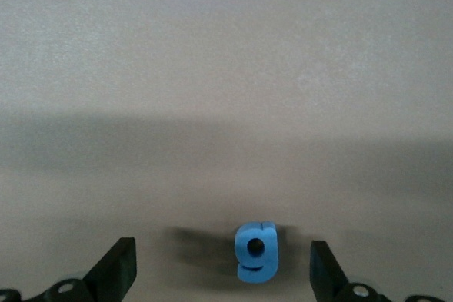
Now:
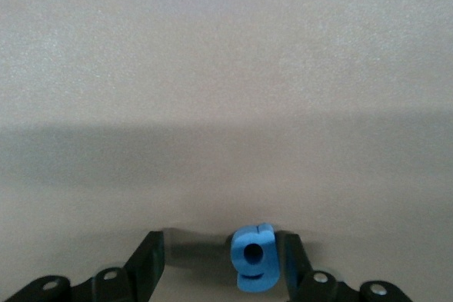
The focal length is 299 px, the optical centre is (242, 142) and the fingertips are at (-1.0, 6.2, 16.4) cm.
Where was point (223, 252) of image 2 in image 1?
[223, 242]
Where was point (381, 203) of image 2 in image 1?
[375, 214]
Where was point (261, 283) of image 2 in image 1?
[261, 274]
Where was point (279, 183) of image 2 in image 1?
[282, 183]
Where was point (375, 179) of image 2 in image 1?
[372, 192]
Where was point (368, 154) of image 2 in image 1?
[369, 168]
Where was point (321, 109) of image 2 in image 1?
[329, 123]
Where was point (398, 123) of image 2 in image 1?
[399, 144]
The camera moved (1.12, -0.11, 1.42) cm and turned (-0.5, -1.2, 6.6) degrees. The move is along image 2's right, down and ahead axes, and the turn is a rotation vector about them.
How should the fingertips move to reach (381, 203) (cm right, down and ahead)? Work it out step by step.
In image 1: (375, 214)
Lens distortion: small
Corrected for the turn = (375, 214) rotated by (0.5, 1.2, -6.6) degrees = (390, 196)
Parallax in x = 390 - 381 = 9 px, too small to triangulate
Depth by eye ≈ 15.2 cm
Right of the camera = (x - centre x) * depth / focal length = (381 - 242) * 15.2 / 299 = 7.1 cm
Down from the camera = (y - centre y) * depth / focal length = (203 - 142) * 15.2 / 299 = 3.1 cm
From the fingertips = (right, down, depth) - fingertips = (7.1, 3.1, 15.2) - (-1.0, 6.2, 16.4) = (8.1, -3.1, -1.2) cm
Between the fingers? no
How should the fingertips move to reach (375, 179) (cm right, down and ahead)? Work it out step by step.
In image 1: (372, 192)
Lens distortion: small
Corrected for the turn = (372, 192) rotated by (0.5, 1.2, -6.6) degrees = (384, 174)
Parallax in x = 384 - 375 = 9 px, too small to triangulate
Depth by eye ≈ 15.0 cm
Right of the camera = (x - centre x) * depth / focal length = (375 - 242) * 15.0 / 299 = 6.7 cm
Down from the camera = (y - centre y) * depth / focal length = (179 - 142) * 15.0 / 299 = 1.9 cm
From the fingertips = (right, down, depth) - fingertips = (6.7, 1.9, 15.0) - (-1.0, 6.2, 16.4) = (7.7, -4.3, -1.4) cm
Between the fingers? no
